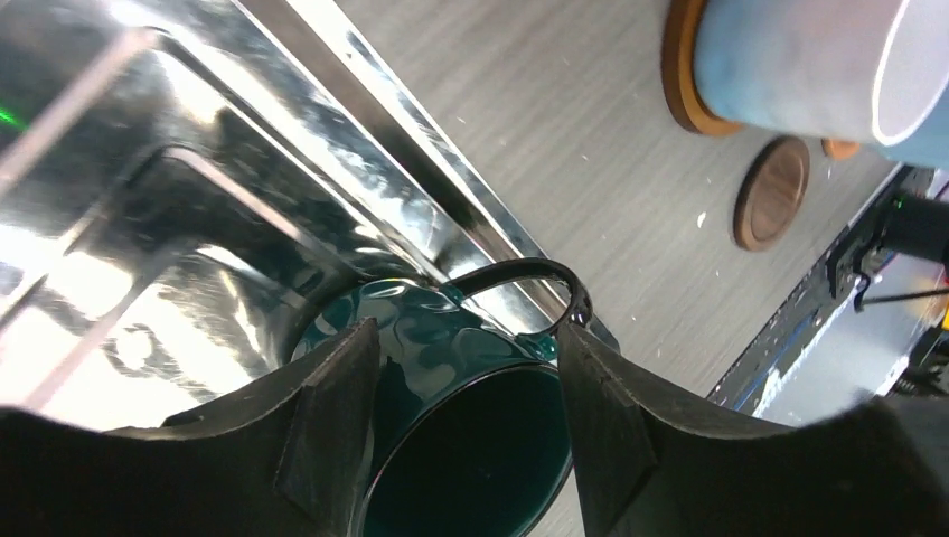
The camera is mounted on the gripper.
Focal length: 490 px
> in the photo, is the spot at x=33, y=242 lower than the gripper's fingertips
No
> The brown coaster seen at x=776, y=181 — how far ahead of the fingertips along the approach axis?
201 millimeters
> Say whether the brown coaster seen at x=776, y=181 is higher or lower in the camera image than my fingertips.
Higher
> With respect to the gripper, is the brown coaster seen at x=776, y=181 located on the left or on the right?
Right
